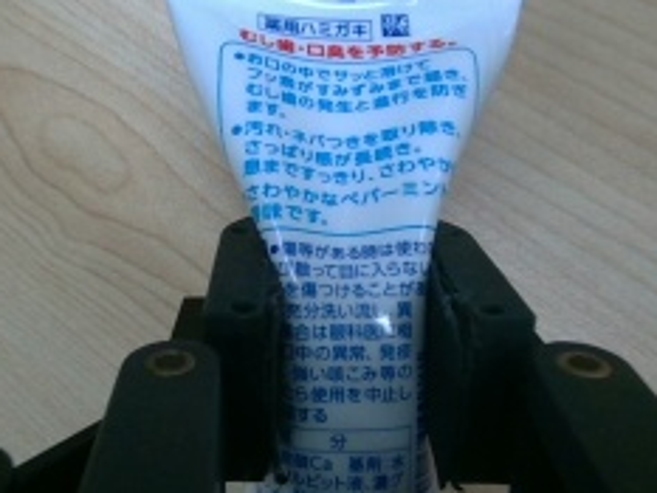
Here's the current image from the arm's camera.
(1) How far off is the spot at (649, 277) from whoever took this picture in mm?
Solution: 133
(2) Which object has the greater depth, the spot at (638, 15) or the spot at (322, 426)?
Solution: spot at (638, 15)
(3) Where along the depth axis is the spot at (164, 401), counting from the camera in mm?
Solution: 64
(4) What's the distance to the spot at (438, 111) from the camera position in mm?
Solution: 91
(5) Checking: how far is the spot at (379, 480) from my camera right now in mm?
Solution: 90
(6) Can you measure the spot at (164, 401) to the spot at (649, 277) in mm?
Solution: 109
